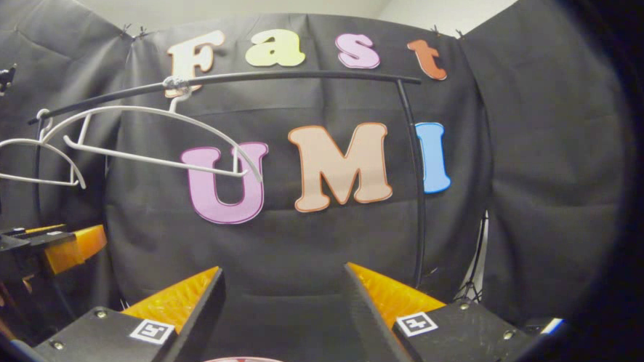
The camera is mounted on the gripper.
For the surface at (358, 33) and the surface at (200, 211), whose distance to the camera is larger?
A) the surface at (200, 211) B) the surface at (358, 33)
B

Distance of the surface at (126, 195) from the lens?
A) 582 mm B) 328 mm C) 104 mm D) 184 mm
A

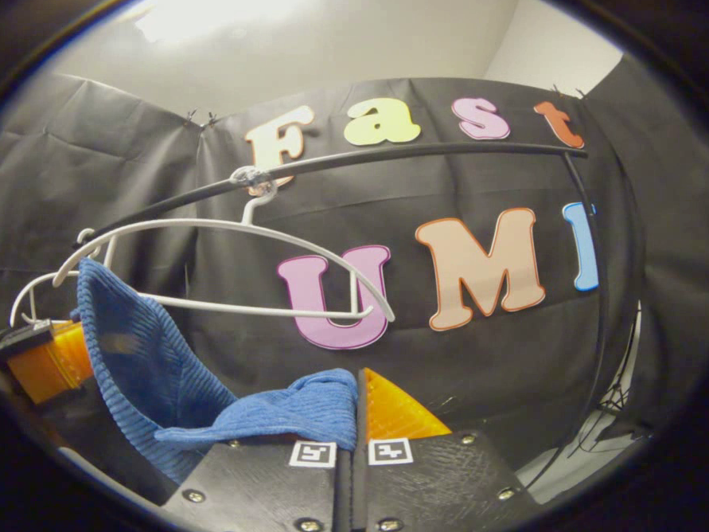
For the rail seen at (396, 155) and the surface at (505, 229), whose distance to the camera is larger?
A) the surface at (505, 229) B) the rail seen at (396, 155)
A

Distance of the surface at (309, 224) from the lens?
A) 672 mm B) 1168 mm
A

